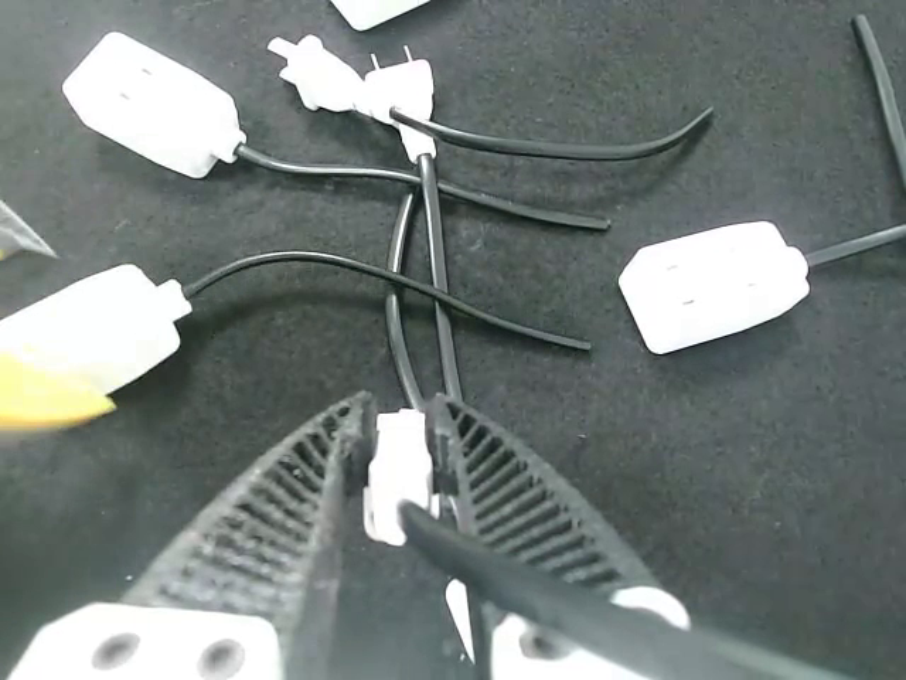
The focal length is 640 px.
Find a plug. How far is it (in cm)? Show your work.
Position in the image: (395, 483)
Edges: (389, 544), (413, 410)
Size in the image = sqrt((413 - 389)**2 + (544 - 410)**2) = 136 px
True size ~ 2.7 cm
Distance = focal length * true size / size in the image = 640 * 2.7 / 136 = 12.7 cm
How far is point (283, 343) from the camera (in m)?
0.203
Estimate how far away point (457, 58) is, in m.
0.243
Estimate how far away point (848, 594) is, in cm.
17.5
